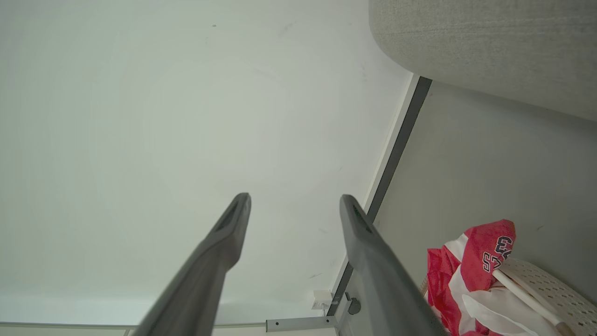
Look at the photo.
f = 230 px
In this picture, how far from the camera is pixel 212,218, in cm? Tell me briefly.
Along the camera's viewing axis, pixel 212,218 is 78.9 cm out.

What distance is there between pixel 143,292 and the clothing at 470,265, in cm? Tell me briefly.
Measured point to point, pixel 143,292 and the clothing at 470,265 are 115.0 cm apart.

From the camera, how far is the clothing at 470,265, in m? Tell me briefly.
The clothing at 470,265 appears at a camera distance of 0.321 m.

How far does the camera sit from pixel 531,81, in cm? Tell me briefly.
Pixel 531,81 sits 16.9 cm from the camera.

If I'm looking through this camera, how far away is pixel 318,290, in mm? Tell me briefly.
From the viewpoint of this photo, pixel 318,290 is 1095 mm away.

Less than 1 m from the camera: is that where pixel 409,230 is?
yep

